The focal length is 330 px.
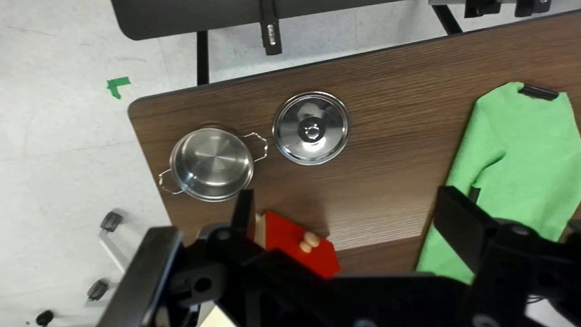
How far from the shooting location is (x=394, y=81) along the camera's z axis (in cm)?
39.9

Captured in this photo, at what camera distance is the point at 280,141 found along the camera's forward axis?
0.43 m

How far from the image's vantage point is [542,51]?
38.8cm

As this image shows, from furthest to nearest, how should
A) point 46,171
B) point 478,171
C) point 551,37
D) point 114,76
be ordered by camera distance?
1. point 46,171
2. point 114,76
3. point 478,171
4. point 551,37

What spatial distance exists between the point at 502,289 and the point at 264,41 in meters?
0.33

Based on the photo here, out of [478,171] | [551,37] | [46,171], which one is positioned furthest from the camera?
[46,171]

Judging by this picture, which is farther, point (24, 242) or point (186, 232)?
point (24, 242)

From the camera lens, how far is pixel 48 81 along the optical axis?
106.4cm

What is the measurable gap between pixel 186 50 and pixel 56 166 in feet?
2.11

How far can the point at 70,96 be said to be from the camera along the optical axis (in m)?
1.09

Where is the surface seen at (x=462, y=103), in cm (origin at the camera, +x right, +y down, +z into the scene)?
(21.4, -7.5, 41.3)

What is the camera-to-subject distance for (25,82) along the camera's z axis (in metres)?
1.06

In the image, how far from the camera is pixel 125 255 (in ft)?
4.54

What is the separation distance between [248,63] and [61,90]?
60.7 cm

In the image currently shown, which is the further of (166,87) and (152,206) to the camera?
(152,206)

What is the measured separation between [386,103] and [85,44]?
3.319 feet

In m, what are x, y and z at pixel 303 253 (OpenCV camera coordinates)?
(0.018, 0.121, 0.455)

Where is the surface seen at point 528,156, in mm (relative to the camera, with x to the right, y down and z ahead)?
(316, -11, 443)

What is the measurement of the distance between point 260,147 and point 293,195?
0.277ft

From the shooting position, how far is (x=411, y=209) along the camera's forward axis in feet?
1.57

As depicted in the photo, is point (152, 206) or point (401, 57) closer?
point (401, 57)

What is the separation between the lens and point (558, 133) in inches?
16.81

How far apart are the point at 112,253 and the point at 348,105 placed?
1.25 meters
